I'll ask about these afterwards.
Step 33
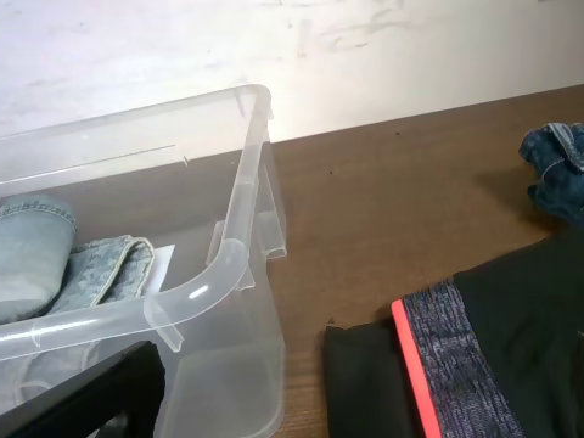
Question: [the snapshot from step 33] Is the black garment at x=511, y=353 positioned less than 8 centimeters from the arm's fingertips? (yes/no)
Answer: No.

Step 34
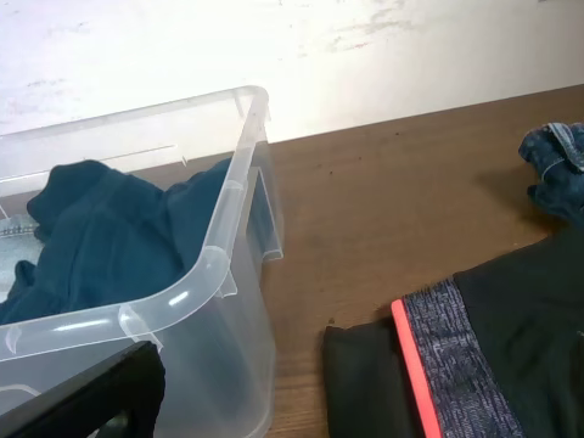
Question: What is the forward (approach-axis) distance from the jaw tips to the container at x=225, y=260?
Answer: About 7.1 centimeters.

